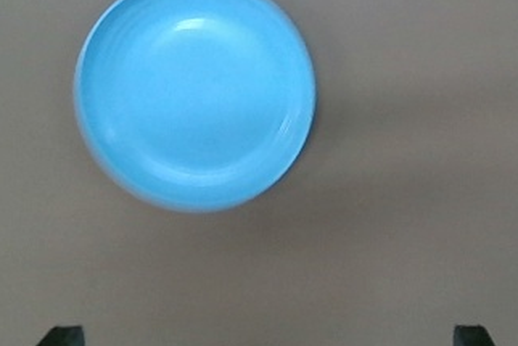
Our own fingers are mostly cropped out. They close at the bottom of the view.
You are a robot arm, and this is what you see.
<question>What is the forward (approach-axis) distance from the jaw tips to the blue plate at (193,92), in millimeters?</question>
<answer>Depth-wise, along the approach, the blue plate at (193,92) lies in front of the fingers by 375 mm.</answer>
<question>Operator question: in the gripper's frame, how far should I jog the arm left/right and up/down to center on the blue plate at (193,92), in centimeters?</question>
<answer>The alignment correction needed for the blue plate at (193,92) in gripper coordinates is 9.0 cm to the left and 3.9 cm up.</answer>
